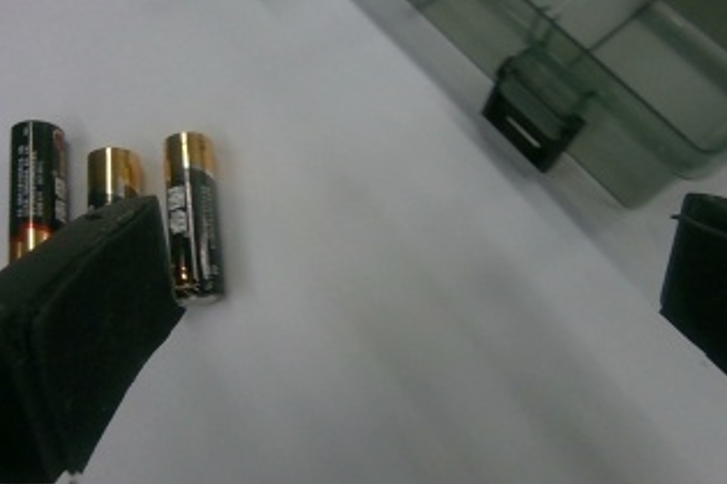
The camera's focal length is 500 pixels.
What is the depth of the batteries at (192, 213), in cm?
14.5
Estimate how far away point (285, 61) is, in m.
0.165
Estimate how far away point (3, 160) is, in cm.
16.0
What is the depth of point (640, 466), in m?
0.120
